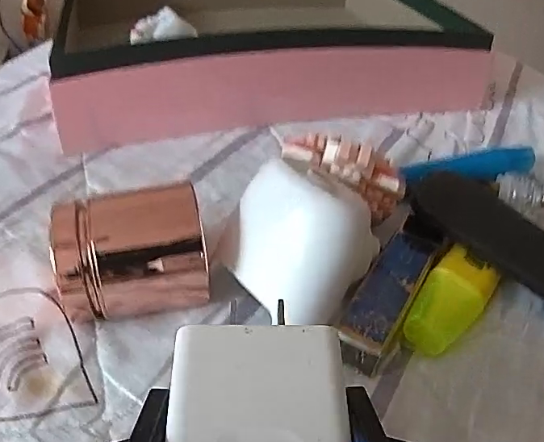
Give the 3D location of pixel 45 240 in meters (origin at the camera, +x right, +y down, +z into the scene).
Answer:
(-0.099, 0.007, 0.202)

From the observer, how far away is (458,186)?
21.5 centimetres

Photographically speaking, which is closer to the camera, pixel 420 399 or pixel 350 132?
pixel 420 399

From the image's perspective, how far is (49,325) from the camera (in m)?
0.17

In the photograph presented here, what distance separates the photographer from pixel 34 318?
0.556 feet

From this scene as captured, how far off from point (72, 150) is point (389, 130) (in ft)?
0.61

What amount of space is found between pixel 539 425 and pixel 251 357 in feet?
0.37

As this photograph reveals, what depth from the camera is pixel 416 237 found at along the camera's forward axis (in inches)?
7.90

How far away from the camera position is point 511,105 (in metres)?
0.34

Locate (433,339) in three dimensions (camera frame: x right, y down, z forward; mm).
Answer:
(57, 41, 166)

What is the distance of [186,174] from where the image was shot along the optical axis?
24.5 cm

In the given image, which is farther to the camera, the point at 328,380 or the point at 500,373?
the point at 500,373

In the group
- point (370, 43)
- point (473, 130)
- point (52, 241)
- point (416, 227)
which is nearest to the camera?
point (52, 241)

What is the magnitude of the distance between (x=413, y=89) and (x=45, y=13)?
1156 mm

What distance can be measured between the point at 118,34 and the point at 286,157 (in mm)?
282

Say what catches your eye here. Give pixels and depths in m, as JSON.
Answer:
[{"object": "blue tube", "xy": [474, 164], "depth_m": 0.242}, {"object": "pink box", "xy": [265, 99], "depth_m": 0.279}, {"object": "copper tin", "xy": [131, 248], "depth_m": 0.156}, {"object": "cloth-covered round table", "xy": [507, 430], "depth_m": 0.143}]

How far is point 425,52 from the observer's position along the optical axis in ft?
0.95

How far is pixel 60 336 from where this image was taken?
16.4 cm
